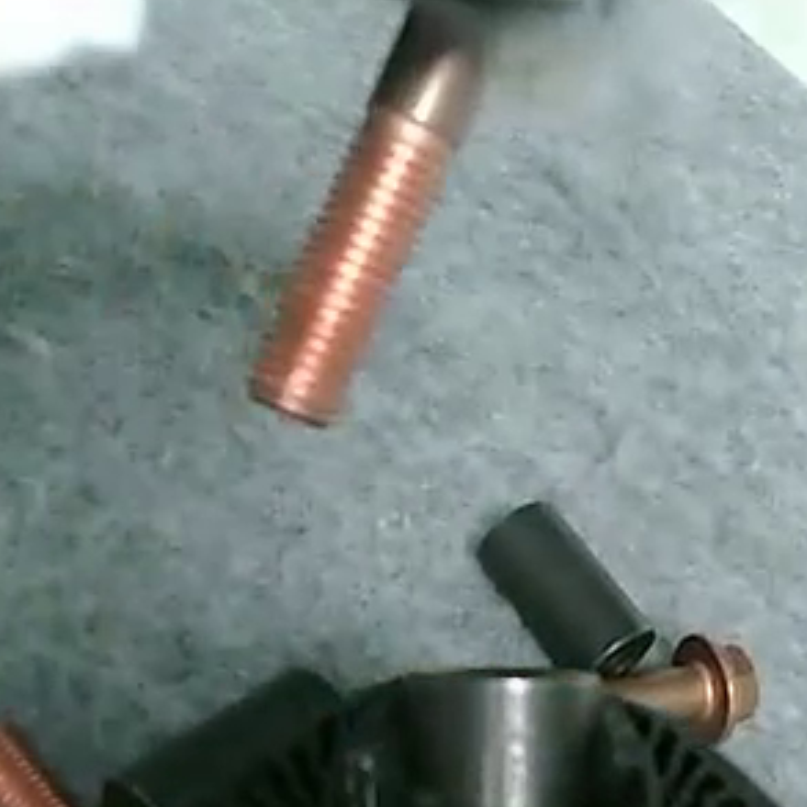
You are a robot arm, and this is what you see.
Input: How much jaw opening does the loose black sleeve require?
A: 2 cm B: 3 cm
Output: A
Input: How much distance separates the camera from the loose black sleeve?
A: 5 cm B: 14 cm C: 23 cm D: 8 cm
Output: C
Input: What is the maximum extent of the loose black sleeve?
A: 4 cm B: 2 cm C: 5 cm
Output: A
